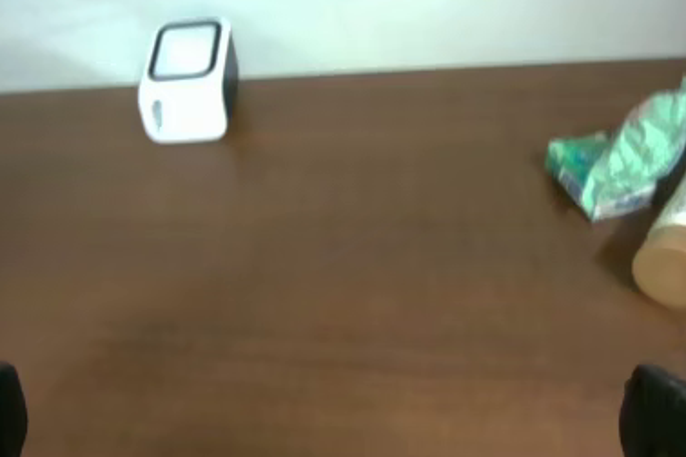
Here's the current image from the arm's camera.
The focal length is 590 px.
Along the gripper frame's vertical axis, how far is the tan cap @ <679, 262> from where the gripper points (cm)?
12.7 down
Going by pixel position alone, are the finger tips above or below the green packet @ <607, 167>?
below
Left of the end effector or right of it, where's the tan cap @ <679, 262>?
right
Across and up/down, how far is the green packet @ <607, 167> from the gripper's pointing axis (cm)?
21.1 right, 9.7 down
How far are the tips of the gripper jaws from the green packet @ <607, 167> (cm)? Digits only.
39.7
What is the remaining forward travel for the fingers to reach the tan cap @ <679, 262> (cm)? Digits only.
24.2
